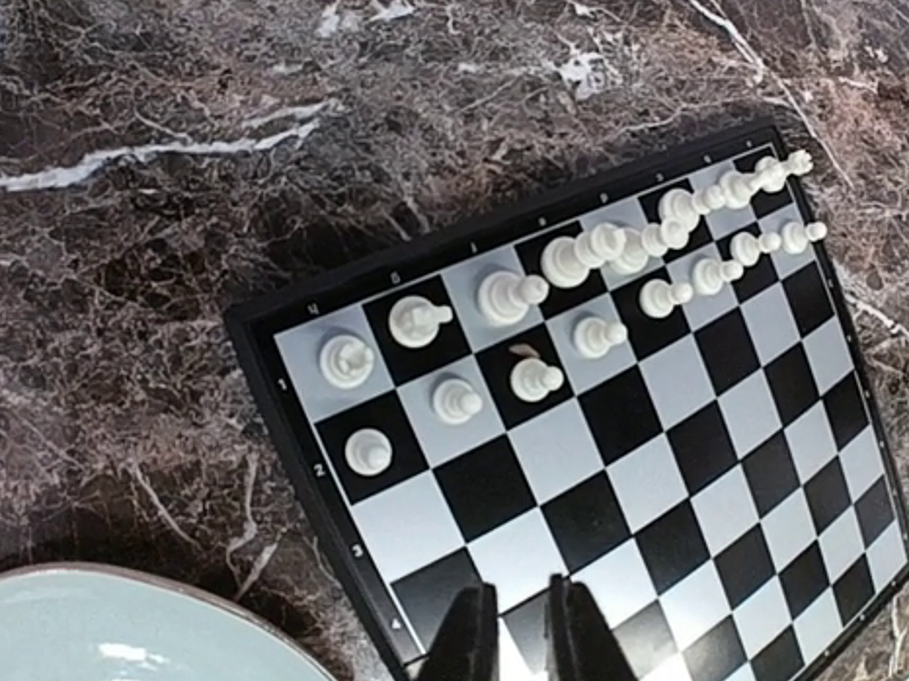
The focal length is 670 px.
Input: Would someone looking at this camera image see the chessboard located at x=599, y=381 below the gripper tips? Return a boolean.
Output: False.
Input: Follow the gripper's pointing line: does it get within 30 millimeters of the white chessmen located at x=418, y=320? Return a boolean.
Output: False
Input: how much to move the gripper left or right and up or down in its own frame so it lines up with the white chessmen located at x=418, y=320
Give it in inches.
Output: Left: 1.3 inches, then down: 1.0 inches.
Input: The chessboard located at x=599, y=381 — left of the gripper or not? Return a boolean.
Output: False
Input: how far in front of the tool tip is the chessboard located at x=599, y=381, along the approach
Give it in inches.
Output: 6.1 inches.
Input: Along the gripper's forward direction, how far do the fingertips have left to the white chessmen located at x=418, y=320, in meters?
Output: 0.135 meters.
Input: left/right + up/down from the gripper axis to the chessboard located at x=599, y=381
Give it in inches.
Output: Right: 1.3 inches, then down: 2.5 inches.
